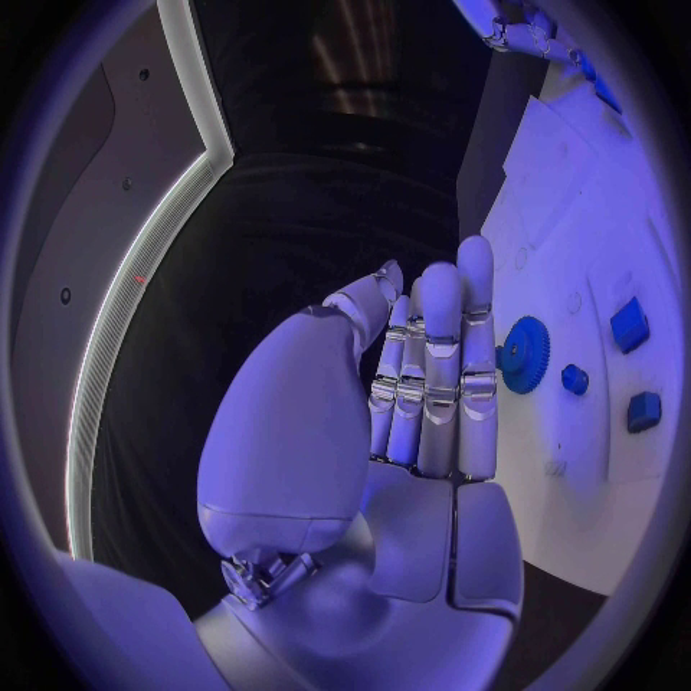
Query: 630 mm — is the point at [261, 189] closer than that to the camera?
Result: no
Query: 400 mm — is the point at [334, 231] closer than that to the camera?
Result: no
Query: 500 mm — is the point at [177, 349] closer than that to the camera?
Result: no
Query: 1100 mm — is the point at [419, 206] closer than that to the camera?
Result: yes
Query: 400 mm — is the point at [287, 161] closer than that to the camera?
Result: no
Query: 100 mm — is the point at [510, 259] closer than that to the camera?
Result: no
